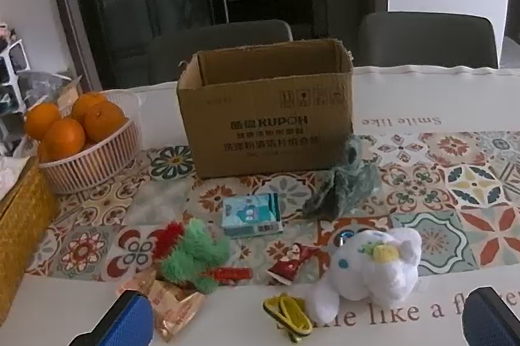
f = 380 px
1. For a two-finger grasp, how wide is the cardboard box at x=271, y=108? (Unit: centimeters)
22.6 centimeters
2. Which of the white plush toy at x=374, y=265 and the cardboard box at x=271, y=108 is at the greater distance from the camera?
The cardboard box
